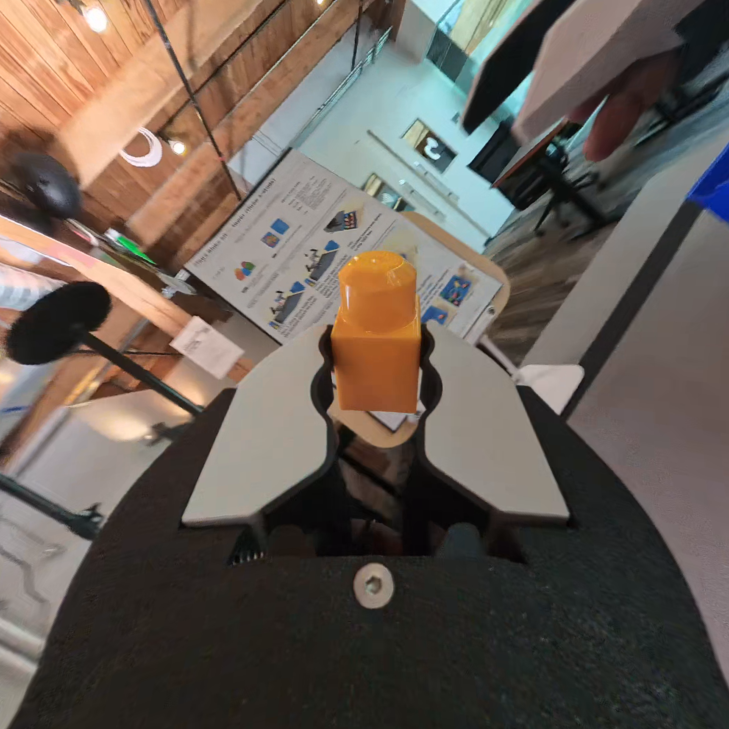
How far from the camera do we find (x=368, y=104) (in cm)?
466.7

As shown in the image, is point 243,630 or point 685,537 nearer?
point 243,630

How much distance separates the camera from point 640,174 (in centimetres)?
231.4

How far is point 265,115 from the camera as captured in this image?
391.0cm

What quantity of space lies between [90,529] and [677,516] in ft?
2.596

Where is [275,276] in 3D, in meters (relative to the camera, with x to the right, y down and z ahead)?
(-0.144, -0.144, 0.549)

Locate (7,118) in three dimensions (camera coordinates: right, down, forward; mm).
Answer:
(-2265, -1575, 2159)

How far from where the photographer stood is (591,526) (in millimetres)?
61

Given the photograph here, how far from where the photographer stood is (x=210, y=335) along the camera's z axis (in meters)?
2.610

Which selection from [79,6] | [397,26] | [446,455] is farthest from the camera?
[397,26]

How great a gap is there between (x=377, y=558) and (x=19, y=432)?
5.762 metres

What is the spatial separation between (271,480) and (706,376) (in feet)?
1.490

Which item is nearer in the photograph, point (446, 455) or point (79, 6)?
point (446, 455)

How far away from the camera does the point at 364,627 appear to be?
0.156 feet

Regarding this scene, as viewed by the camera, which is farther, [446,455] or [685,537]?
[685,537]

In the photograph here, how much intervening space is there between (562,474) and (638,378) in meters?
0.448

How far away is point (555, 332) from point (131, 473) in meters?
5.212

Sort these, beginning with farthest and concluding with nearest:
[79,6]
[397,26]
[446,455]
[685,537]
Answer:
1. [397,26]
2. [79,6]
3. [685,537]
4. [446,455]

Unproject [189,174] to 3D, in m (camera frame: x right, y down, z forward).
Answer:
(-1.954, -2.139, 3.760)

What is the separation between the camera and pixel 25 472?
4.240 metres

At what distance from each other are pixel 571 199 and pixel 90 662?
2888mm

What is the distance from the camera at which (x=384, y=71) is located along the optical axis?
15.374 ft

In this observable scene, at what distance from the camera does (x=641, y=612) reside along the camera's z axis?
1.99 inches
